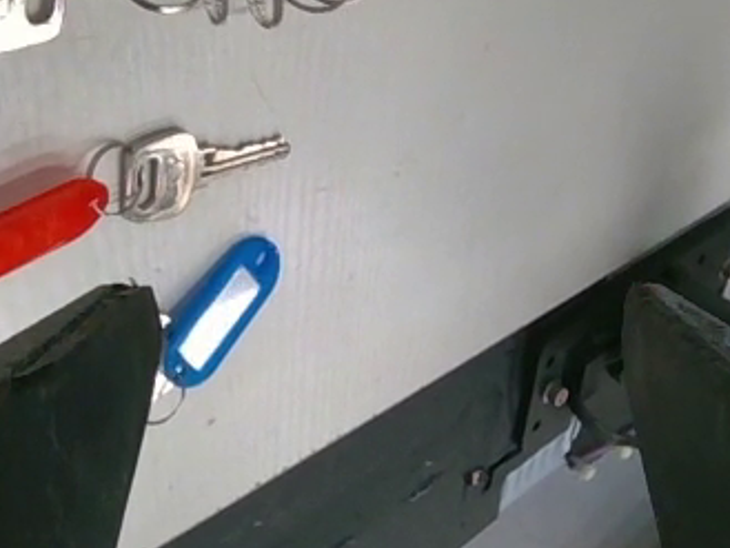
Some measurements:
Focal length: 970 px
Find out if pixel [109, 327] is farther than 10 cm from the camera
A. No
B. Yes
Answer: B. Yes
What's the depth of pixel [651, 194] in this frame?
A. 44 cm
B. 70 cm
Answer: A. 44 cm
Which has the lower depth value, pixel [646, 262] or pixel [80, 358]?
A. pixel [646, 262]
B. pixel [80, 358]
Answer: B. pixel [80, 358]
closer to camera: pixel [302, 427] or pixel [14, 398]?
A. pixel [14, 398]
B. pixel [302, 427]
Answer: A. pixel [14, 398]
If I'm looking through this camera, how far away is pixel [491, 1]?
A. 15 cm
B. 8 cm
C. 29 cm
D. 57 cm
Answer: C. 29 cm
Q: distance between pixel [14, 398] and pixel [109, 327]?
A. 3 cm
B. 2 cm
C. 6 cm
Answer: A. 3 cm
